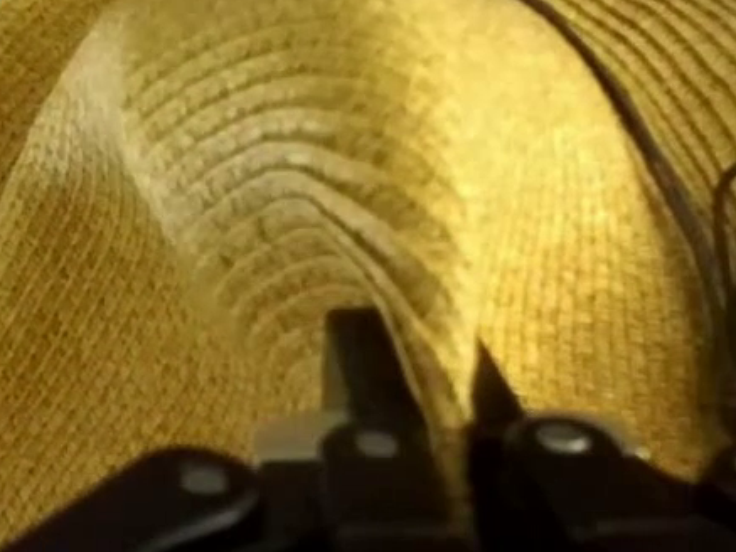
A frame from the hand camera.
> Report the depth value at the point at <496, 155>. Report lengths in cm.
about 18.4 cm
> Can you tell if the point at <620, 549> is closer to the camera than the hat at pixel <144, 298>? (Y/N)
Y
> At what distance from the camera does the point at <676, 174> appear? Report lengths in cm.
about 20.2 cm
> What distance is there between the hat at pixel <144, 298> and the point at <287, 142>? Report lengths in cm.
about 4.4 cm
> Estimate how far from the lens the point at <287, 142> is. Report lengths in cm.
about 18.2 cm
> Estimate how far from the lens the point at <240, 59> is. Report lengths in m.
about 0.192 m
